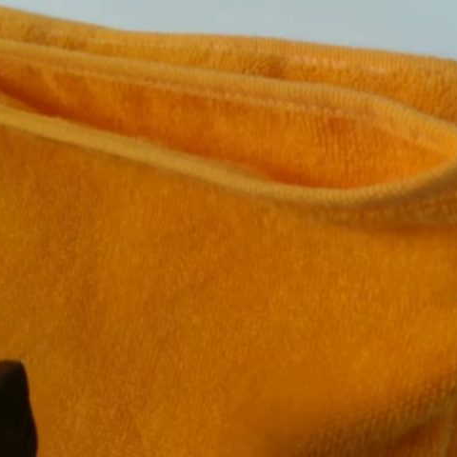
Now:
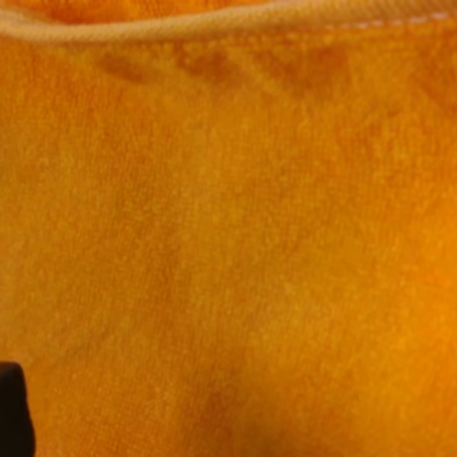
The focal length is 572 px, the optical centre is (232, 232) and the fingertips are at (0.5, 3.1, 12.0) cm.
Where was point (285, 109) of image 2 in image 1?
[197, 184]
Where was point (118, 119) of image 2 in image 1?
[49, 172]
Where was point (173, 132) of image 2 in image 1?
[99, 188]
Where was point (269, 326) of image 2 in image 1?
[179, 347]
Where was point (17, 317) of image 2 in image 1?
out of view
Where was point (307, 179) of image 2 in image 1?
[212, 237]
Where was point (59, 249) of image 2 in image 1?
out of view
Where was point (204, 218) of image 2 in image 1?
[123, 260]
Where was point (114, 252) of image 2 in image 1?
[36, 285]
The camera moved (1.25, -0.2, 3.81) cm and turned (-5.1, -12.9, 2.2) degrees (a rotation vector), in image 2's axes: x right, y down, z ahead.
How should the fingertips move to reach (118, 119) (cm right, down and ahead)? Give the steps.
In image 1: (49, 172)
Lens distortion: small
Corrected for the turn = (49, 172) rotated by (5.1, 12.9, -2.2) degrees = (179, 128)
Disparity in x = 179 - 118 = 61 px
Pixels from centre = 179 - 232 = -53 px
Depth = (focal length * move right - pixels from centre * move ahead) / disparity = (572 * 1.25 - (-53) * 3.81) / 61 = (715 - (-201.93)) / 61 = 916.93 / 61 = 15.0 cm
Right of the camera = (x - centre x) * depth / focal length = (118 - 232) * 15.0 / 572 = -3.0 cm
Down from the camera = (y - centre y) * depth / focal length = (119 - 232) * 15.0 / 572 = -3.0 cm
From the fingertips = (right, down, depth) - fingertips = (-3.0, -3.0, 15.0) - (0.5, 3.1, 12.0) = (-3.5, -6.1, 3.0) cm
If I closed now, would that point be between the fingertips? no
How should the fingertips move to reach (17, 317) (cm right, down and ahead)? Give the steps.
In image 1: out of view, so can't triangulate
Depth ≈ 16.8 cm
Right of the camera = (x - centre x) * depth / focal length = (17 - 232) * 16.8 / 572 = -6.3 cm
Down from the camera = (y - centre y) * depth / focal length = (317 - 232) * 16.8 / 572 = 2.5 cm
From the fingertips = (right, down, depth) - fingertips = (-6.3, 2.5, 16.8) - (0.5, 3.1, 12.0) = (-6.8, -0.6, 4.8) cm
If I closed now, would that point be between the fingertips? no
